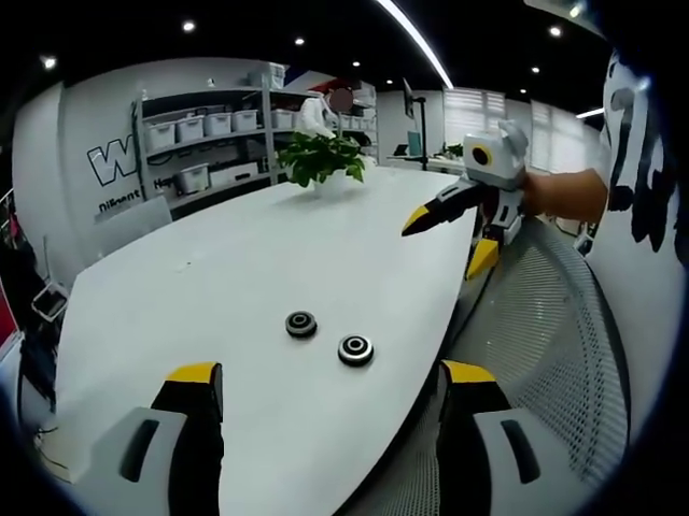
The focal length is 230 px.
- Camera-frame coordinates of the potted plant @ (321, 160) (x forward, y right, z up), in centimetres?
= (84.5, -7.3, 40.6)
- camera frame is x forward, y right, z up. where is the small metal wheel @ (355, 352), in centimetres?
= (25.8, 1.9, -10.7)
